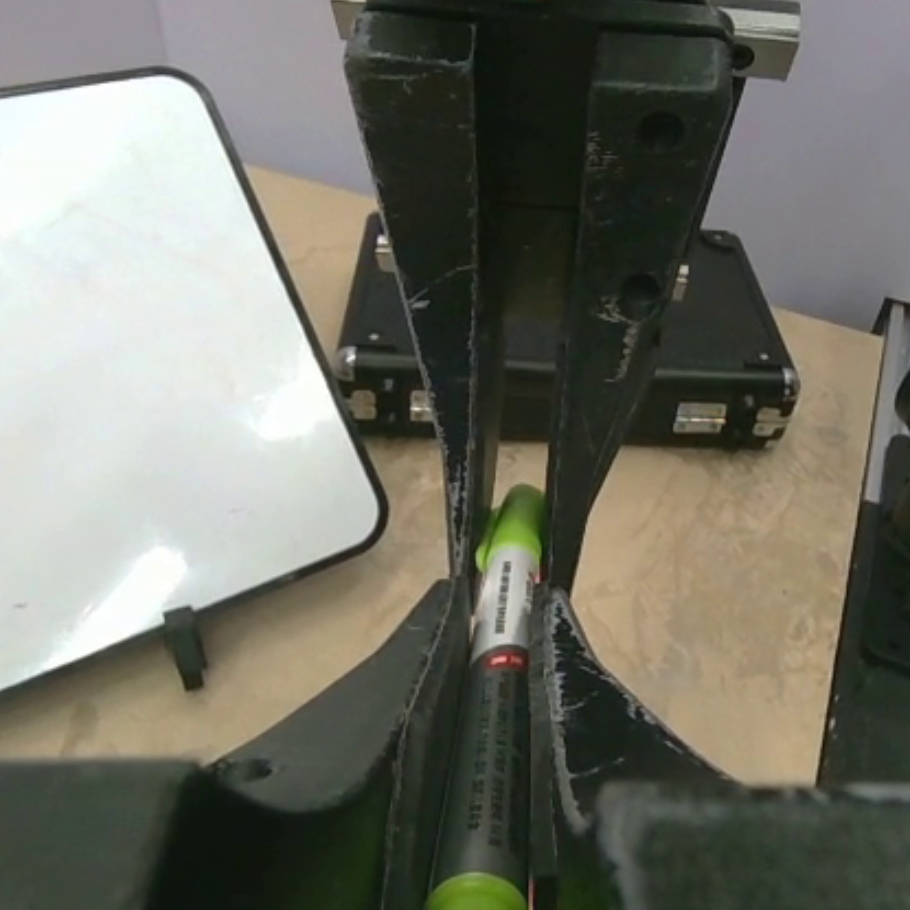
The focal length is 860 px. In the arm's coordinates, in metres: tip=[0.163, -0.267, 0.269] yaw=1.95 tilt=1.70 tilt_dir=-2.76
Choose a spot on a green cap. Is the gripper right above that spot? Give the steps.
Green cap: pixel (516, 525)
Spot straight below the gripper: below the image
Offset right in the image ~ 0.003 m
Offset up in the image ~ 0.038 m
Image right, in the arm's axes = (cos(yaw), sin(yaw)) = (cos(1.95), sin(1.95)) = (-0.370, 0.929)
Image up, in the arm's axes = (-sin(yaw), cos(yaw)) = (-0.929, -0.370)
Move = offset right * image right + offset up * image up = 0.003 * (-0.370, 0.929) + 0.038 * (-0.929, -0.370) = (-0.036, -0.011) m
Goal = tip + move = (0.163, -0.267) + (-0.036, -0.011) = (0.127, -0.278) m
Distance to move = sqrt((-0.036)**2 + (-0.011)**2) = 0.038 m
Lined up (within 0.02 m)? 0.038 >= 0.02, so no
